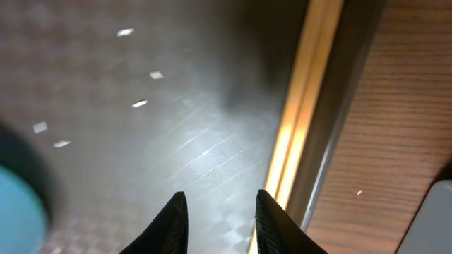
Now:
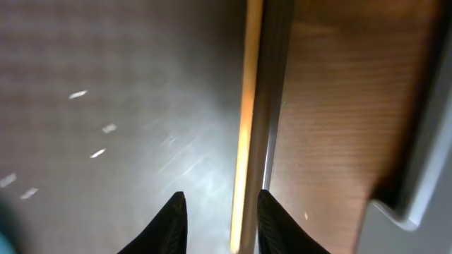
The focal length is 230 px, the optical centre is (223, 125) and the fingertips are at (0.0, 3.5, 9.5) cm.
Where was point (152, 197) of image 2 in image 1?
[185, 165]
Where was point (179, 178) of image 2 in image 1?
[221, 143]
